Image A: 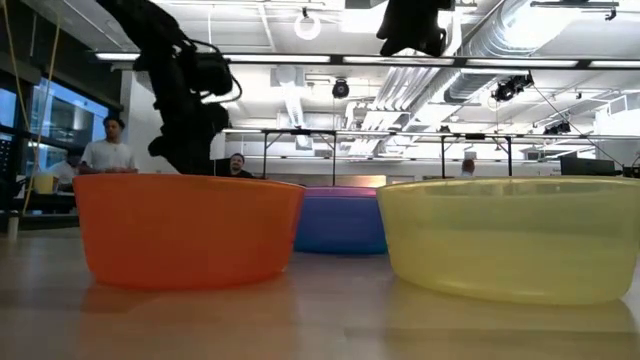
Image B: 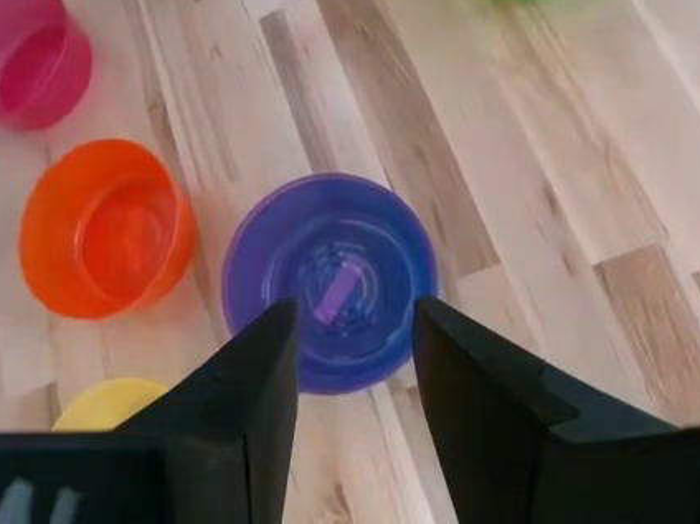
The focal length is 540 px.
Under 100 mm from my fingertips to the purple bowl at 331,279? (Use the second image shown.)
no
